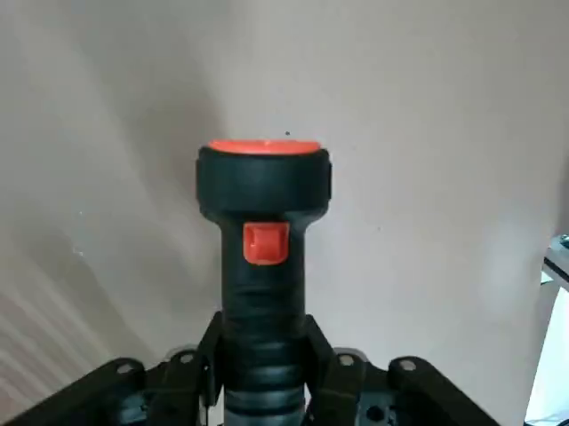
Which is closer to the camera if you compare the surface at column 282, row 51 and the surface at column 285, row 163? surface at column 285, row 163
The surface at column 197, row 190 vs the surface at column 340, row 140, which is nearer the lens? surface at column 197, row 190
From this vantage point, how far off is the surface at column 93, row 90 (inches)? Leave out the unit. 9.9
